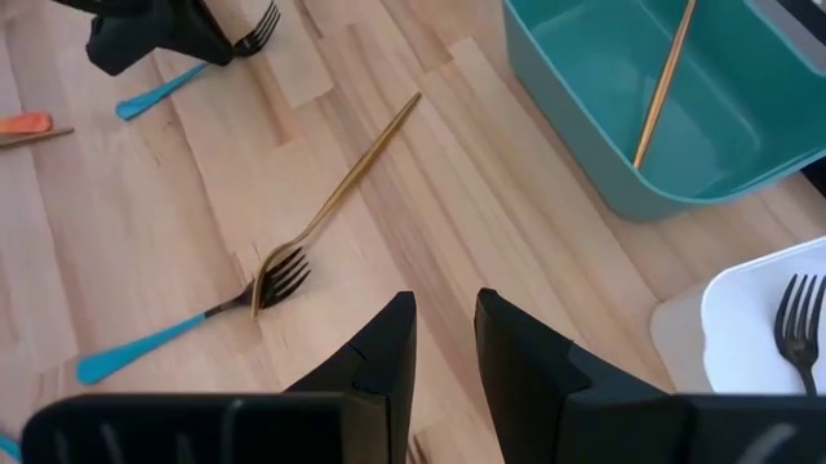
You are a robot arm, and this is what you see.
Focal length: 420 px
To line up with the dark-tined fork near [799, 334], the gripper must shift right.
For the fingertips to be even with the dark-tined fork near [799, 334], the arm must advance 11.8 cm.
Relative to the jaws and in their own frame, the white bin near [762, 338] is 20.7 cm to the right, 9.5 cm down and 12.1 cm forward.
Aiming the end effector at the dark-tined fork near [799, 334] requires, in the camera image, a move down.
